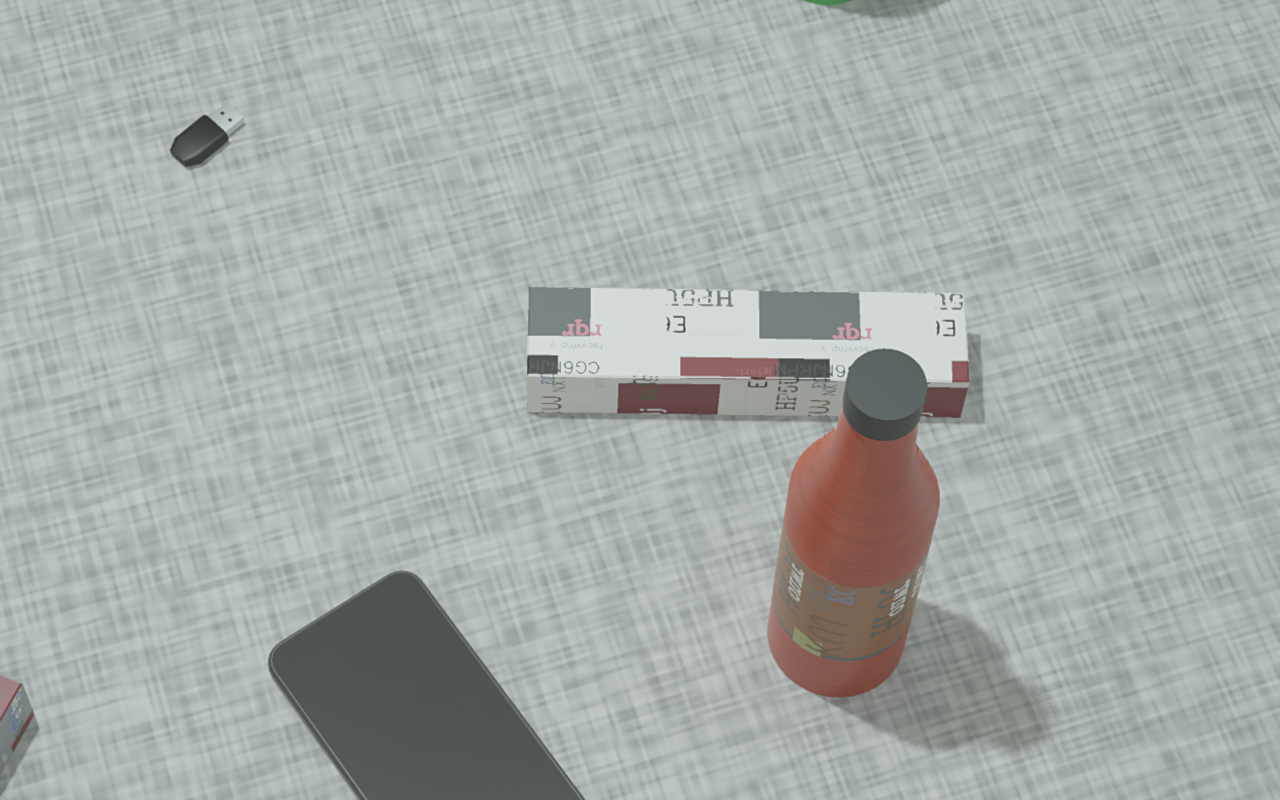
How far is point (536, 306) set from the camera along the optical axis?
1.40 m

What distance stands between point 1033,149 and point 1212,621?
24.9 cm

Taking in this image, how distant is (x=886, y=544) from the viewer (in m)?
1.22

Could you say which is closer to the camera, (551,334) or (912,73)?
(551,334)

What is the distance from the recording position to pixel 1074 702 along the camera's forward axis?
1.35 m

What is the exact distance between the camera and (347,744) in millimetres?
1326

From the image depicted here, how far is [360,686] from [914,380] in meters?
0.31

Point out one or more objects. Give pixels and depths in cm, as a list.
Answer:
- plug (205, 136): 146.4 cm
- bottle (856, 535): 121.9 cm

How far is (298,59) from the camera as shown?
4.904 feet

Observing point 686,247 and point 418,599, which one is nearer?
point 418,599

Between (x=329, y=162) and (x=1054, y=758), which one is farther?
(x=329, y=162)

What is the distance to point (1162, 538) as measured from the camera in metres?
1.39

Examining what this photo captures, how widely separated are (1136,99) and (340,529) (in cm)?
43.3

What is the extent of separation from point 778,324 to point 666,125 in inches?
5.49

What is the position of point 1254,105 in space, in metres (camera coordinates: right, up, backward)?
(0.292, 0.140, -1.497)

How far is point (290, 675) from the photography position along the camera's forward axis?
1.34 metres

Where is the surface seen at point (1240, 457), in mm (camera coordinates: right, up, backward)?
(269, -26, -1409)

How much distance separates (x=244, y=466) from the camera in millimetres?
1395
